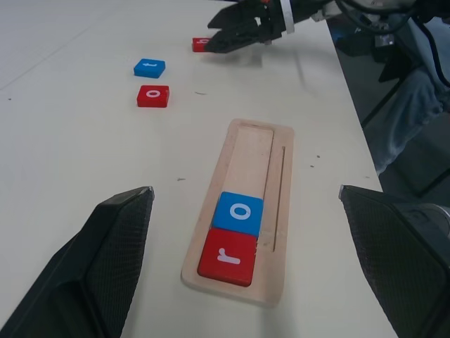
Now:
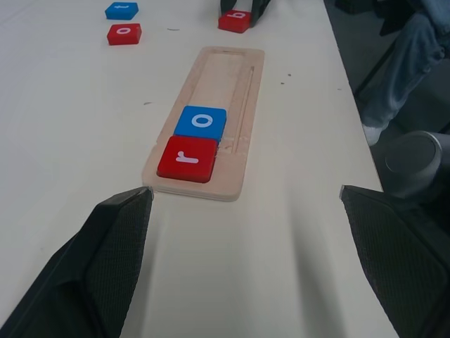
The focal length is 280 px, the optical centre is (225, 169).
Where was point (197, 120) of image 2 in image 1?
[236, 211]
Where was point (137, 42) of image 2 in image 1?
[166, 105]
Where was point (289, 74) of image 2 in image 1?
[318, 156]
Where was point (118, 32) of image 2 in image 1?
[148, 94]
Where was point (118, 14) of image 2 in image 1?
[146, 72]
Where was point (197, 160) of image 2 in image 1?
[238, 261]
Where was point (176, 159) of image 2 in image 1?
[218, 258]
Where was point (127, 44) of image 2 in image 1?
[156, 106]
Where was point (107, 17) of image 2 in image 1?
[135, 74]
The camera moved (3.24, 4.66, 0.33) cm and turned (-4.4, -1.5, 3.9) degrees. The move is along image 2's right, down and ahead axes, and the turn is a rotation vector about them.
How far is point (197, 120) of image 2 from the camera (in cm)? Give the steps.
Same point in image 1: (236, 211)
Lens distortion: small
Without the rotation = (236, 211) rotated by (4.4, 1.5, -3.9) degrees = (245, 188)
Shift in y = 188 - 120 = 68 px
Pixels from centre = 188 - 169 = 19 px
Depth = (focal length * move down - pixels from centre * move ahead) / shift = (280 * 4.66 - 19 * 0.33) / 68 = (1304.8 - 6.27) / 68 = 1298.53 / 68 = 19.1 cm
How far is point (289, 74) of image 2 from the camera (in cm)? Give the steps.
Same point in image 1: (318, 156)
Lens distortion: small
Without the rotation = (318, 156) rotated by (4.4, 1.5, -3.9) degrees = (325, 127)
Shift in y = 127 - 74 = 53 px
Pixels from centre = 127 - 169 = -42 px
Depth = (focal length * move down - pixels from centre * move ahead) / shift = (280 * 4.66 - (-42) * 0.33) / 53 = (1304.8 - (-13.86)) / 53 = 1318.66 / 53 = 24.9 cm
